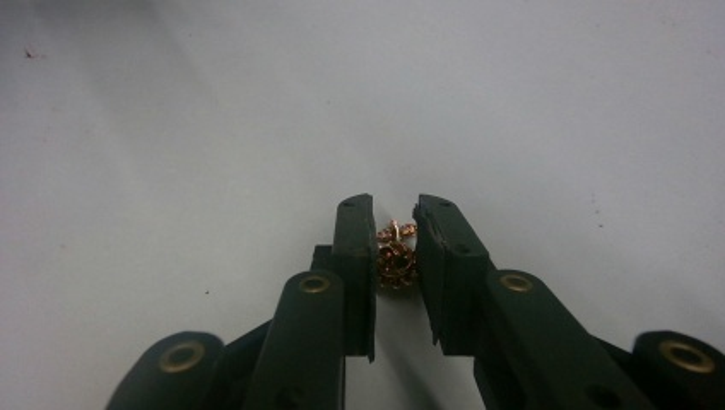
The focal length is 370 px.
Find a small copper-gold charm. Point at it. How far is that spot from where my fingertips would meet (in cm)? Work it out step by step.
Where the fingertips would meet: at (391, 233), depth: about 11.2 cm
Small copper-gold charm: at (395, 253), depth: about 9.5 cm
Forward = object depth - fingertip depth = 9.5 - 11.2 = -1.7 cm
Right of the fingertips: about 0.0 cm
Down from the fingertips: about 0.4 cm
Total distance = sqrt(forward^2 + right^2 + down^2) = sqrt((-1.7)^2 + 0.0^2 + 0.4^2) = 1.7 cm
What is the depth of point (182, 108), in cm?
14.2
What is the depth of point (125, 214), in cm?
12.2
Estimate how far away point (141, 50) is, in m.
0.16
